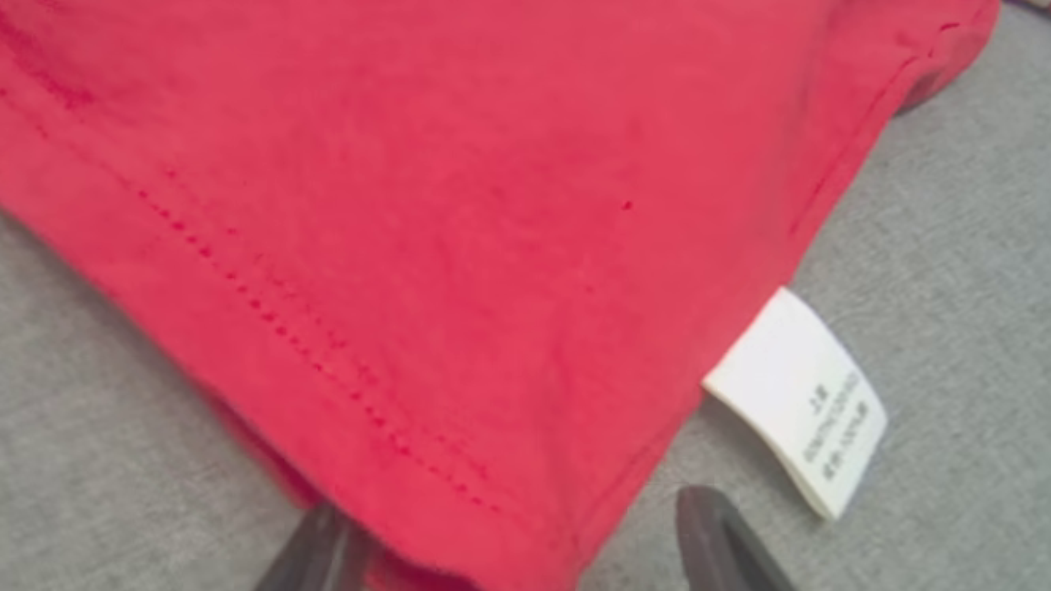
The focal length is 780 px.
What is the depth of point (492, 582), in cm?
9.0
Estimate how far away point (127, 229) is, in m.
0.10
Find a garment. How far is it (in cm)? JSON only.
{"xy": [429, 109], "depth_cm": 12.3}
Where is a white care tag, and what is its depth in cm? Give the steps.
Location: (786, 378)
Edge pixels: (745, 334), (866, 467)
Apparent size = sqrt((866 - 745)^2 + (467 - 334)^2) = 180 px
Real size ≈ 2.9 cm
Distance from the camera = focal length * real size / apparent size = 780 * 2.9 / 180 = 12.6 cm
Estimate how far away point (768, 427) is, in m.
0.12
